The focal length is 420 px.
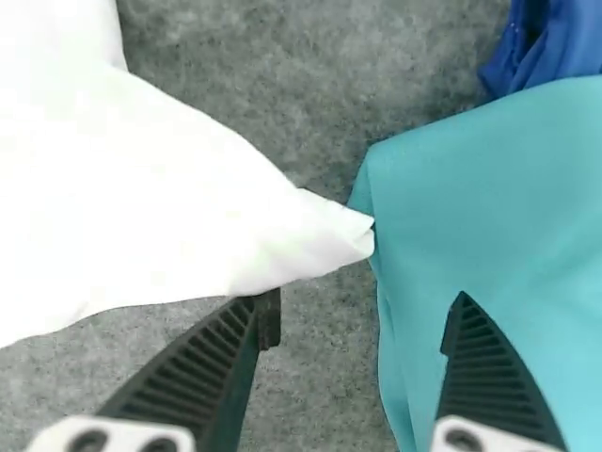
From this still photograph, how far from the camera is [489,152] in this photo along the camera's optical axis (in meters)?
0.13

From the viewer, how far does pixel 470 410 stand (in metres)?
0.08

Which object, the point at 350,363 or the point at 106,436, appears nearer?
the point at 106,436

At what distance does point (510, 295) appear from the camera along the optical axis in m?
0.14

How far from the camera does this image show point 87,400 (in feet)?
0.58

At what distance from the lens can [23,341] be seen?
0.17 metres

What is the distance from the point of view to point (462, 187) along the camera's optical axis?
0.430 ft

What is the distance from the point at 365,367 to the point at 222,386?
0.11m

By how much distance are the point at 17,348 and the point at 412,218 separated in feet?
0.53

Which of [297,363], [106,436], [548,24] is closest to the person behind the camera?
[106,436]

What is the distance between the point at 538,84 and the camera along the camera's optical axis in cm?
12.3

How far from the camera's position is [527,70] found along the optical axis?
0.419ft

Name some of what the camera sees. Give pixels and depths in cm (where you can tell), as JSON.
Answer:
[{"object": "teal shirt", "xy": [489, 188], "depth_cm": 13.0}, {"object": "white shirt", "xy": [142, 188]}]

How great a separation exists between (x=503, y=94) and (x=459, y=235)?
49mm

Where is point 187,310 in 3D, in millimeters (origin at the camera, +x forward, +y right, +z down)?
(170, -49, 34)

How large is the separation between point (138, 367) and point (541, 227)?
0.16 meters

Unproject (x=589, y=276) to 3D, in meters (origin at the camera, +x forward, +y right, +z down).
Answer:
(0.137, 0.090, 0.016)
